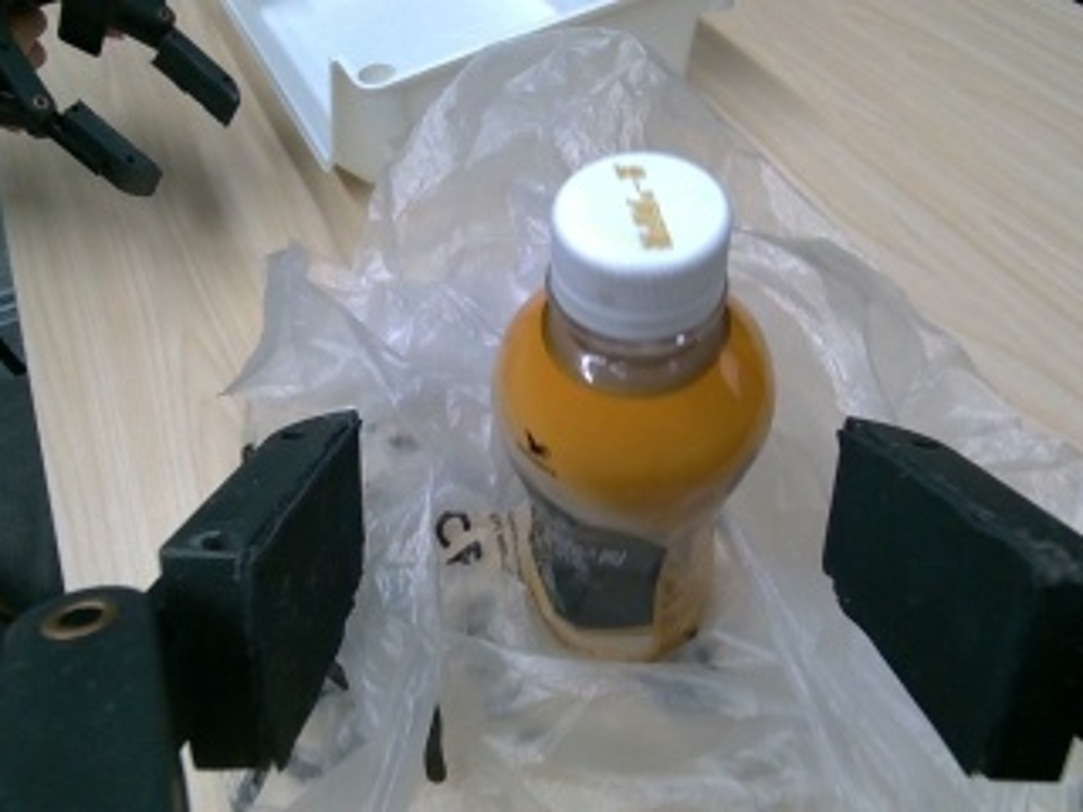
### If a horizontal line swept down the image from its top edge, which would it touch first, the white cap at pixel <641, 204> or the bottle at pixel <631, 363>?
The white cap.

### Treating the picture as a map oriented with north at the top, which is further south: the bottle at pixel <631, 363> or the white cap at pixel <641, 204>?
The bottle.

